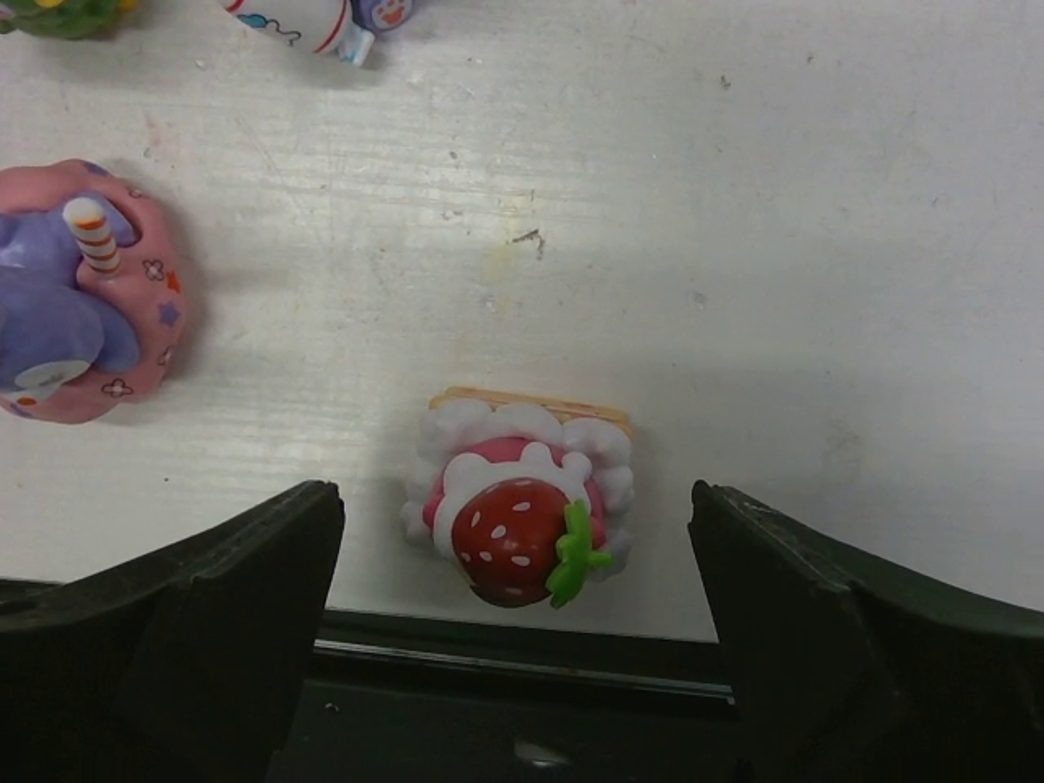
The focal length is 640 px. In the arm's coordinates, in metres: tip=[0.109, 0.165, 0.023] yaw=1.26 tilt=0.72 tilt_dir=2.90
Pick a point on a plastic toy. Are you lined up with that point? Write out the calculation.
Plastic toy: pixel (519, 488)
Spot straight below the gripper: (505, 470)
Gap right in the image: about 0.004 m
Gap up in the image: about 0.001 m
Image right, in the arm's axes = (cos(yaw), sin(yaw)) = (cos(1.26), sin(1.26)) = (0.306, 0.952)
Image up, in the arm's axes = (-sin(yaw), cos(yaw)) = (-0.952, 0.306)
Move = gap right * image right + gap up * image up = 0.004 * (0.306, 0.952) + 0.001 * (-0.952, 0.306) = (0.000, 0.004) m
Goal = tip + move = (0.109, 0.165) + (0.000, 0.004) = (0.109, 0.169) m
Length of the move = sqrt(0.000^2 + 0.004^2) = 0.004 m
Lined up (within 0.02 m)? 0.004 < 0.02, so yes
